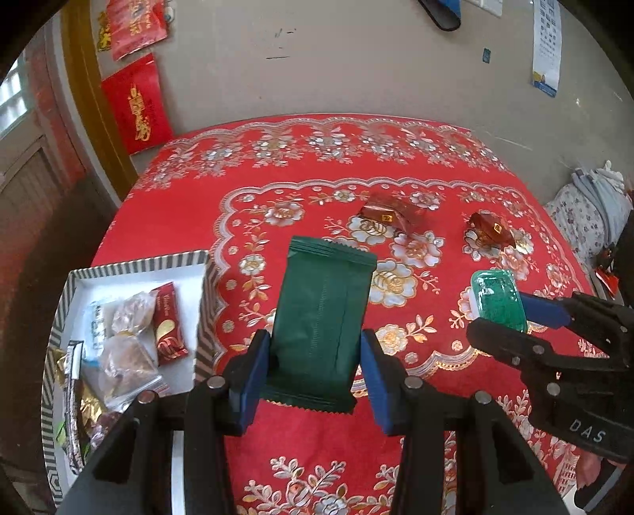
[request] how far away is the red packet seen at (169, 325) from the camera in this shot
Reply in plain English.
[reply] Depth: 195mm.
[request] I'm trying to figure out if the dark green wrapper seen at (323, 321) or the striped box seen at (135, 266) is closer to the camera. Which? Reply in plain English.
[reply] The dark green wrapper is closer.
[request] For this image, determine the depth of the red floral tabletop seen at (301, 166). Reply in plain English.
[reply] Roughly 356mm.
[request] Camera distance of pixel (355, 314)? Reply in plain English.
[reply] It's 123mm away.
